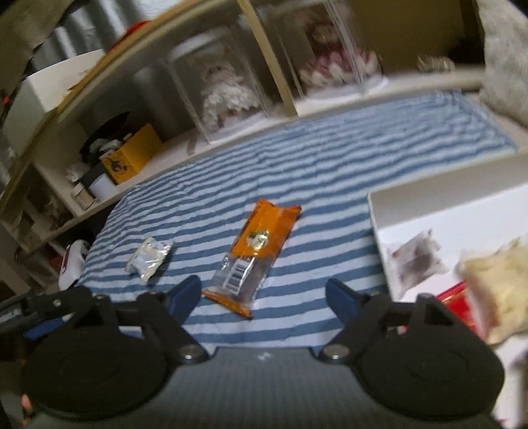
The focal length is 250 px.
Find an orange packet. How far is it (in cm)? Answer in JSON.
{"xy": [241, 274], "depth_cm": 22.0}
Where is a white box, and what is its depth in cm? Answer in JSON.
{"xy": [474, 197], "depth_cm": 18.9}
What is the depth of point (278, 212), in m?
0.256
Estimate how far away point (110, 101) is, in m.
0.653
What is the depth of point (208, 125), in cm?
46.9
